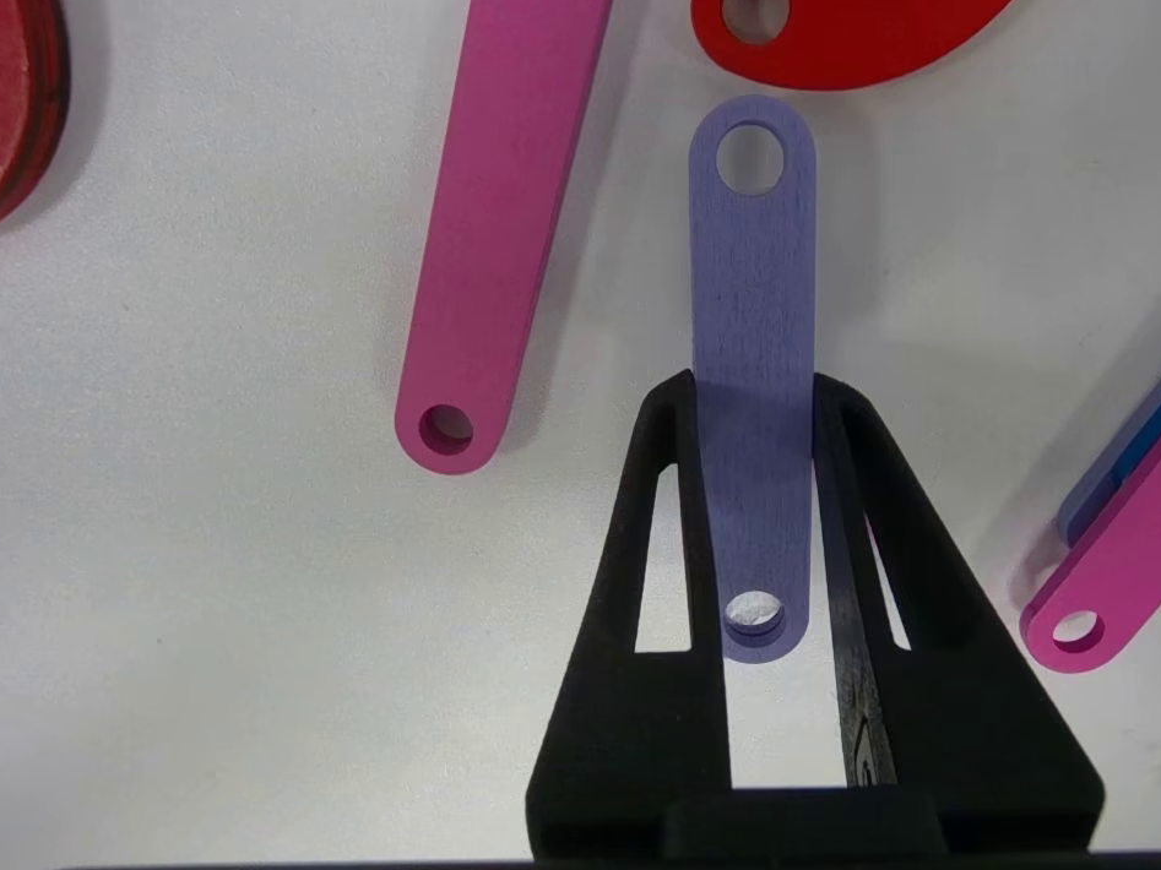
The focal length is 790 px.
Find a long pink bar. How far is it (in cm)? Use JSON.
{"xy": [535, 36], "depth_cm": 11.0}
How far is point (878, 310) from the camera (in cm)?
13.2
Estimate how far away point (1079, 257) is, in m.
0.129
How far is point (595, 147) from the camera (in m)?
0.121
